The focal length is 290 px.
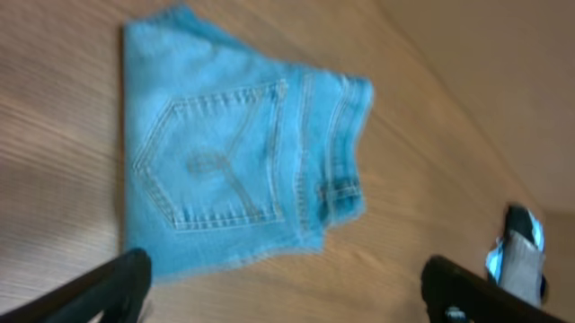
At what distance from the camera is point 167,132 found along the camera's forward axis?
251 millimetres

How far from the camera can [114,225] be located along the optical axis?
262 mm

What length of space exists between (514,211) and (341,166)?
0.722 meters

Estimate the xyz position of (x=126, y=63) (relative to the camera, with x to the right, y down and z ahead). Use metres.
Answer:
(-0.135, -0.082, 0.240)

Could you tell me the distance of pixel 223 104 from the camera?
272mm

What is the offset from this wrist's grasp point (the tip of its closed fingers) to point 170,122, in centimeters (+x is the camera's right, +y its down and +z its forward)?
(-10.1, -6.8, 15.6)

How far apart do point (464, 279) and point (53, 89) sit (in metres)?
0.299

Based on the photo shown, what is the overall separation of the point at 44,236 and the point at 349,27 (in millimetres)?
433

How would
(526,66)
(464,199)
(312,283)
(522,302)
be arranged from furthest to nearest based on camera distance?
(464,199) → (526,66) → (312,283) → (522,302)

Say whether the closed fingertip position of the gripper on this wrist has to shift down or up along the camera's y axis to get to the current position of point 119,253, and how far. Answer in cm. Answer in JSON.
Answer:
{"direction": "down", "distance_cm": 5.0}

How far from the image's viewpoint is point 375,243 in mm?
479

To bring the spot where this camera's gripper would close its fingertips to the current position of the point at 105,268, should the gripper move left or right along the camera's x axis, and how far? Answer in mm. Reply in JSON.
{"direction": "left", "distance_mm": 47}

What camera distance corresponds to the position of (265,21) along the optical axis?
13.64 inches

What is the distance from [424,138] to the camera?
555 mm

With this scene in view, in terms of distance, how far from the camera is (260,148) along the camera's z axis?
0.981 feet

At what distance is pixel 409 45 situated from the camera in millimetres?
515

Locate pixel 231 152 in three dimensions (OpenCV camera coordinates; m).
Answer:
(-0.055, -0.010, 0.282)

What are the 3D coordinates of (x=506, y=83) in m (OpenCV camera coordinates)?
(0.392, -0.141, 0.519)

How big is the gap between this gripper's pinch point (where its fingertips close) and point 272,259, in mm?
281

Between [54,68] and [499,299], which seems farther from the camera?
[54,68]

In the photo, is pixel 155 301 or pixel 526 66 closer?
pixel 155 301

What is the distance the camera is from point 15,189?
224 millimetres

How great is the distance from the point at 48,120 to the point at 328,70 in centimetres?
31.8

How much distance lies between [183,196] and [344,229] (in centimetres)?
25.8

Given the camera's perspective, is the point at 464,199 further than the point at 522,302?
Yes

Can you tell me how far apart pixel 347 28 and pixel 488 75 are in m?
0.291

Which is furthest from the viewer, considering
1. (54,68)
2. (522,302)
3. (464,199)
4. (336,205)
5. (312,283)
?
(464,199)
